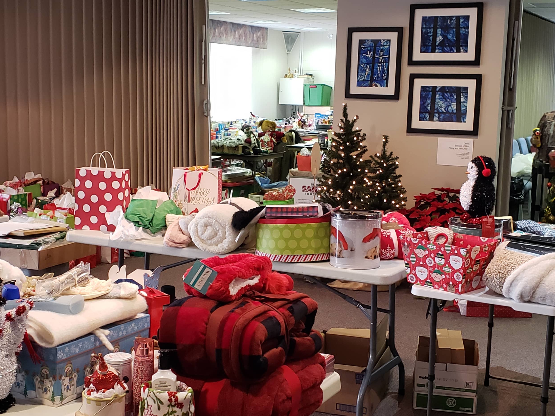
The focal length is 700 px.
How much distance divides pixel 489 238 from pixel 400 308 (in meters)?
2.36

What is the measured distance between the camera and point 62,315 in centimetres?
155

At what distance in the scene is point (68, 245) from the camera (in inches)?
217

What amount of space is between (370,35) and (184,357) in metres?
4.42

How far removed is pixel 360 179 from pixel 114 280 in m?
3.24

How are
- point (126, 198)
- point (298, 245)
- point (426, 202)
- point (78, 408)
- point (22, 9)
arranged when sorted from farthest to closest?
point (22, 9) → point (426, 202) → point (126, 198) → point (298, 245) → point (78, 408)

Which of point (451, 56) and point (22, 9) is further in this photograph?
point (22, 9)

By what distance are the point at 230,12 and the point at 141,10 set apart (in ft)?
16.2

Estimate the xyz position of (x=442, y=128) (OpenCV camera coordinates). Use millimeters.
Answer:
(1267, -613, 5359)

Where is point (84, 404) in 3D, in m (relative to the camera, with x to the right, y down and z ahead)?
(-0.40, 0.41, 1.45)

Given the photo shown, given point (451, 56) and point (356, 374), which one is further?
point (451, 56)

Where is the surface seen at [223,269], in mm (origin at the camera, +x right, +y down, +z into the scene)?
(-126, 143, 1616)

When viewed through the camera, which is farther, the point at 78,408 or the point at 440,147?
the point at 440,147

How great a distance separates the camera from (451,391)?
10.3 feet

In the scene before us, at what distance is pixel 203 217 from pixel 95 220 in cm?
70

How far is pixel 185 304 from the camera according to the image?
1584mm

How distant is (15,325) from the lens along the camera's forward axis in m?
1.42

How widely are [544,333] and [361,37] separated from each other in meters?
2.62

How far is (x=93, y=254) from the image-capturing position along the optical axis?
228 inches

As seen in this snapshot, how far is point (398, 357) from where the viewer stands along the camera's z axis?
323cm

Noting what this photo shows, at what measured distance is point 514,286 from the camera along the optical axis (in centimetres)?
228

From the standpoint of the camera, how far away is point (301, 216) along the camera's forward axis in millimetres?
2611

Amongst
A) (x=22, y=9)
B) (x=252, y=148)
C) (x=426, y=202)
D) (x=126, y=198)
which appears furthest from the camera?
(x=252, y=148)
